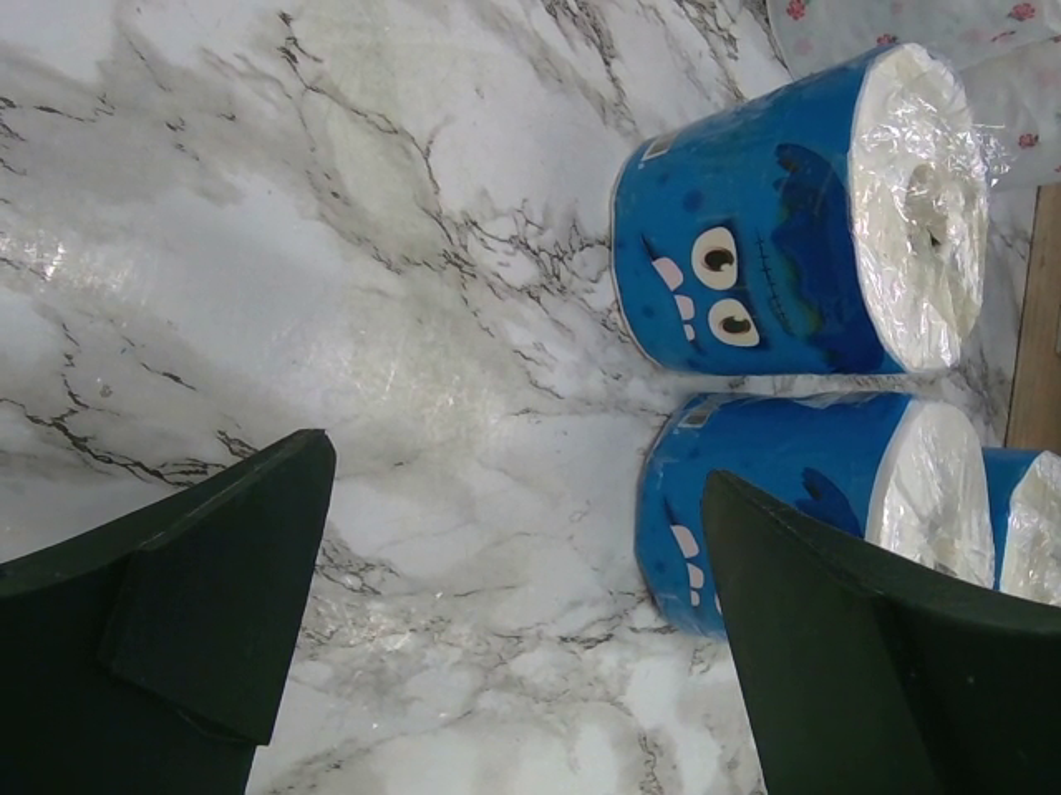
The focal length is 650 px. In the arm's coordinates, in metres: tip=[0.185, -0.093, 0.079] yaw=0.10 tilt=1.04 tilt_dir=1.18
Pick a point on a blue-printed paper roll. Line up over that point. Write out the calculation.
Blue-printed paper roll: at (801, 232)
Spot straight below the gripper: (373, 463)
Gap right in the picture ~ 0.102 m
Gap up in the picture ~ 0.072 m
Picture right, in the arm's axes = (cos(yaw), sin(yaw)) = (cos(0.10), sin(0.10)) = (0.995, 0.100)
Picture up, in the arm's axes = (-sin(yaw), cos(yaw)) = (-0.100, 0.995)
Move = gap right * picture right + gap up * picture up = 0.102 * (0.995, 0.100) + 0.072 * (-0.100, 0.995) = (0.094, 0.082) m
Target = tip + move = (0.185, -0.093) + (0.094, 0.082) = (0.279, -0.011) m
Length of the move = sqrt(0.094**2 + 0.082**2) = 0.125 m
Lined up before the move (within 0.02 m)? 0.125 >= 0.02, so no
